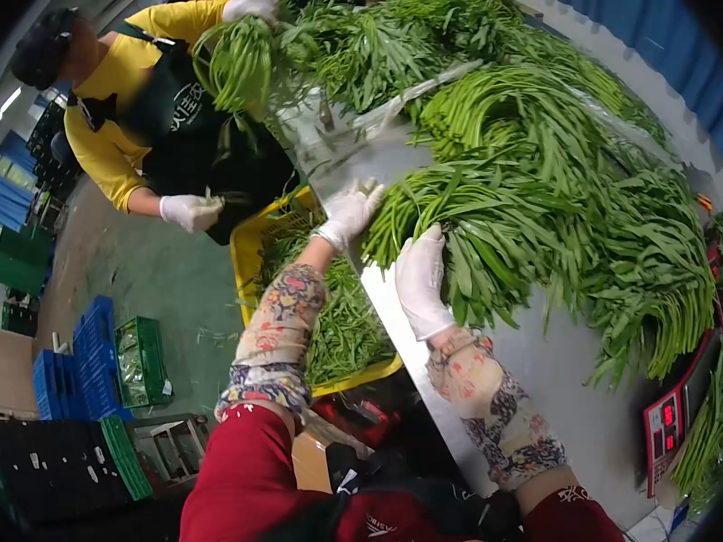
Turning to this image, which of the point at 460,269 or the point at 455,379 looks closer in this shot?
the point at 455,379

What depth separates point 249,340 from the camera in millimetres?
279

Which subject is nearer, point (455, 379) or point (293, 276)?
point (455, 379)

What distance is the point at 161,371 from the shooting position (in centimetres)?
142.6

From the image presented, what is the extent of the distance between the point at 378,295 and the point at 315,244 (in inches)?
5.98

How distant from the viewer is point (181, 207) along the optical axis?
43.9 cm

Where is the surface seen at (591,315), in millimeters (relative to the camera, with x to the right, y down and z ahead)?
(430, 81, 380)

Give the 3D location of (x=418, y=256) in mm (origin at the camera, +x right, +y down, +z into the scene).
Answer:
(71, -18, 340)

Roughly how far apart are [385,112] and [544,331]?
54.5 cm

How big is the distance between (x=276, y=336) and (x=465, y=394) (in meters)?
0.223

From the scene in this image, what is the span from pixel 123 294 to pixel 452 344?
7.786 ft

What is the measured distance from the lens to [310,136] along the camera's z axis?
0.613 meters

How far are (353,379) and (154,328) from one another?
62.60 inches

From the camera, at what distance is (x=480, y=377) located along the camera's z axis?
270 millimetres

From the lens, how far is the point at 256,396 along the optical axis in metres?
0.224

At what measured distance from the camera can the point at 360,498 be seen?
0.209 meters

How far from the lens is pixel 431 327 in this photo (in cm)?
31.0

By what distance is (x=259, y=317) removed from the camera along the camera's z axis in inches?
11.84

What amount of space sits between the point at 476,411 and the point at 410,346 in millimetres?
194

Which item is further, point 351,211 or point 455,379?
point 351,211

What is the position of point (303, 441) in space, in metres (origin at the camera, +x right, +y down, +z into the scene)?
(-0.130, 0.388, 0.532)

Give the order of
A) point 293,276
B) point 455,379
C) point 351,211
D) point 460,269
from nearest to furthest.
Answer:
point 455,379
point 293,276
point 460,269
point 351,211

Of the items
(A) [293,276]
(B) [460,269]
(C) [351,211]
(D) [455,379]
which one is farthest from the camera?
(C) [351,211]
